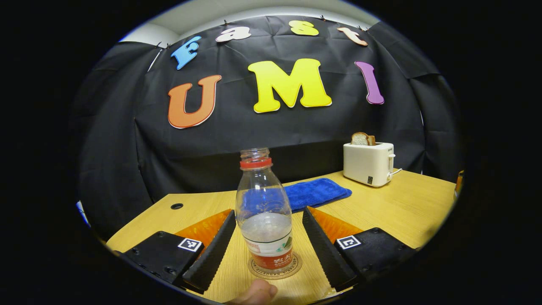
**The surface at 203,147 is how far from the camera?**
0.512 m, roughly.

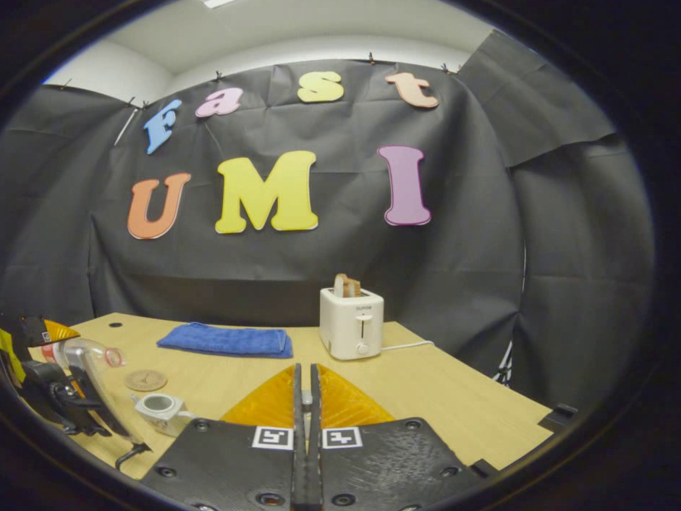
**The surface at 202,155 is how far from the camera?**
0.794 m, roughly.

